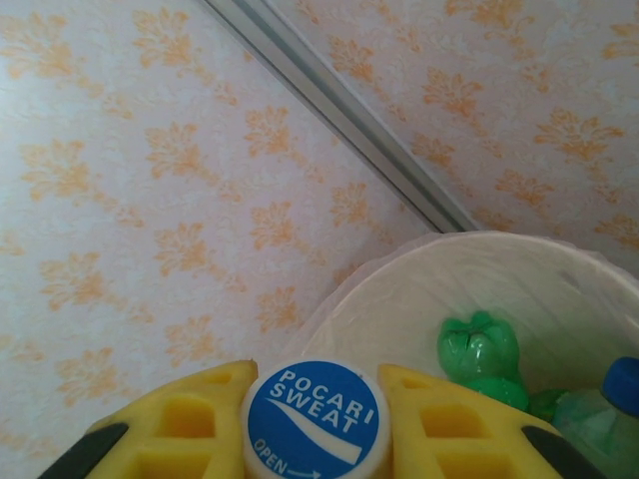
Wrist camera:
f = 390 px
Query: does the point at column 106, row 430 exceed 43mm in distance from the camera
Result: Yes
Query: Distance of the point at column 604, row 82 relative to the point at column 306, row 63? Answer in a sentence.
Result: The estimated distance from the point at column 604, row 82 to the point at column 306, row 63 is 241mm.
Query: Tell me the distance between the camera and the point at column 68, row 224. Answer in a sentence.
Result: The point at column 68, row 224 lies at roughly 329mm from the camera.
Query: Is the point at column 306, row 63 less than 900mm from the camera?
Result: Yes
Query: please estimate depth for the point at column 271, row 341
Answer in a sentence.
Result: The point at column 271, row 341 lies at roughly 433mm from the camera.
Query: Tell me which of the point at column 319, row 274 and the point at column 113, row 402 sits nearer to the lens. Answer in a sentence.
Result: Looking at the point at column 319, row 274 and the point at column 113, row 402, what sits nearer the lens is the point at column 113, row 402.
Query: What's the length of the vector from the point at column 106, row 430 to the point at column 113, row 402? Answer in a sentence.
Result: The distance from the point at column 106, row 430 to the point at column 113, row 402 is 371mm.
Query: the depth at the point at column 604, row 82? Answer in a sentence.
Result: In camera coordinates, the point at column 604, row 82 has a depth of 224mm.
